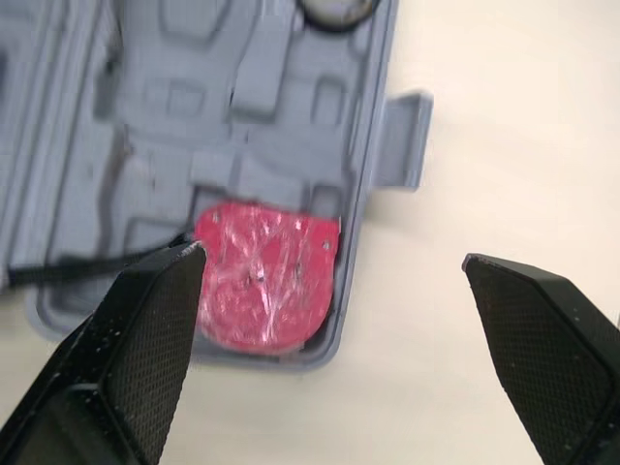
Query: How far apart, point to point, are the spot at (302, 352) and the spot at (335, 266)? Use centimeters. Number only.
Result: 3.8
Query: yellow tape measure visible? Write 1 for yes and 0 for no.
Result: 0
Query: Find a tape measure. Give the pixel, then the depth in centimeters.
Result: (263, 290), 14.9 centimetres
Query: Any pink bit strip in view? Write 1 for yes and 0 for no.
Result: 0
